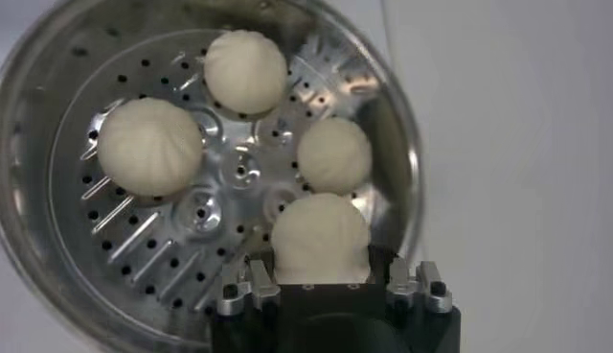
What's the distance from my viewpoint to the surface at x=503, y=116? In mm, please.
Roughly 450 mm from the viewpoint.
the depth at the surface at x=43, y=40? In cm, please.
Roughly 18.9 cm.
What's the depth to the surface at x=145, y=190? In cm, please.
About 23.3 cm.
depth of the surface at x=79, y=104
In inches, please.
Maybe 9.7 in.
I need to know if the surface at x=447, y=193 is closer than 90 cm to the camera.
yep
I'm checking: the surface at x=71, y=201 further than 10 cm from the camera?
yep
